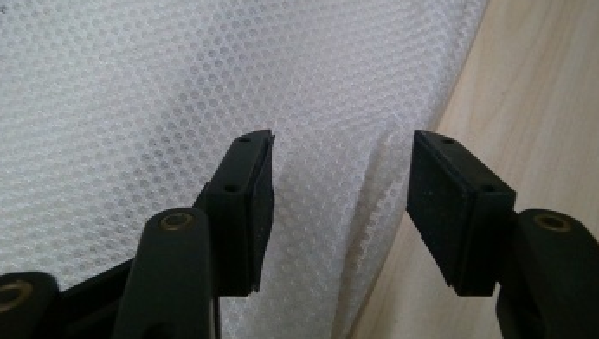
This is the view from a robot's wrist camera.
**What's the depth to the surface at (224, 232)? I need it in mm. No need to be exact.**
Around 76 millimeters

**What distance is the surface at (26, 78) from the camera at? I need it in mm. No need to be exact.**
Around 135 millimeters

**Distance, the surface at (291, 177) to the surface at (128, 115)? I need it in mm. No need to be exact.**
Around 61 millimeters

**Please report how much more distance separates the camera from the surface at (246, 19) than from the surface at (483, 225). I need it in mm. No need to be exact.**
Around 70 millimeters

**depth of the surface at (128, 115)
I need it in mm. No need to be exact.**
Around 133 millimeters

